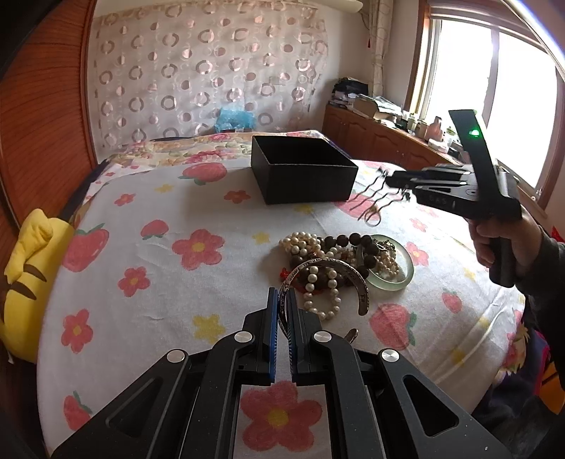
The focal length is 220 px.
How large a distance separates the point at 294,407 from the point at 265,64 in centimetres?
225.0

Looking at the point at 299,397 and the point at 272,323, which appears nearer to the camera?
the point at 272,323

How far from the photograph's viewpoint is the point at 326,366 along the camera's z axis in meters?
0.066

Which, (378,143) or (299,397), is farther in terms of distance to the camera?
(378,143)

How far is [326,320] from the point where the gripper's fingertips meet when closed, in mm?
59

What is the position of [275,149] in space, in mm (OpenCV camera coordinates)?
(-12, -153, 346)

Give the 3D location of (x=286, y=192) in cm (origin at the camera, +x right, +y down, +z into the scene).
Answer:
(0.5, -6.0, 27.1)

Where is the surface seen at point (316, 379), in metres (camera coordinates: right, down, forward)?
(0.012, 0.049, 0.064)

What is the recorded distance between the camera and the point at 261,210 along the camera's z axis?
0.876ft

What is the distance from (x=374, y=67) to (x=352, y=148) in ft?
3.098

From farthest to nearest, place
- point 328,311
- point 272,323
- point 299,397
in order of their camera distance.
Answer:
point 328,311, point 299,397, point 272,323

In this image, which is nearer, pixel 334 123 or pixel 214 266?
pixel 214 266

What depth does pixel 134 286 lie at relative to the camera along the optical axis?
0.162m

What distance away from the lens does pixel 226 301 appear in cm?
16.9

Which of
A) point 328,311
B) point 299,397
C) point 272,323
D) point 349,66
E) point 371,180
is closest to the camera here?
point 272,323

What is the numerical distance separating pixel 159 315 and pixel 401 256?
0.852 ft

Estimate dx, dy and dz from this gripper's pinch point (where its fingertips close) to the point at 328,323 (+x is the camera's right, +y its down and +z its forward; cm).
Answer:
(3.8, 3.3, 3.4)

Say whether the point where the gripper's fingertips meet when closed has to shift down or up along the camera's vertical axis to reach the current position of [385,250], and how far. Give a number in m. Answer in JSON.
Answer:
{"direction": "up", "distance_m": 0.023}

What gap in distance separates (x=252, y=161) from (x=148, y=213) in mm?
186

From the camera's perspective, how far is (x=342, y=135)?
190.3cm

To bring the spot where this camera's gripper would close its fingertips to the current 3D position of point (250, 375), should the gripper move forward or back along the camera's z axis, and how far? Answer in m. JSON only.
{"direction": "back", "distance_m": 0.066}

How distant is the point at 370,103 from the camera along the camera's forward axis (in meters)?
1.447

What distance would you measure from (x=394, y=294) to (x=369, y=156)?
1744 mm

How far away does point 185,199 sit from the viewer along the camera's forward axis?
0.268 meters

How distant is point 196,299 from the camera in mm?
166

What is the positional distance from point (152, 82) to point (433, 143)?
7.438ft

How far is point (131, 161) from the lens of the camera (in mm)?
877
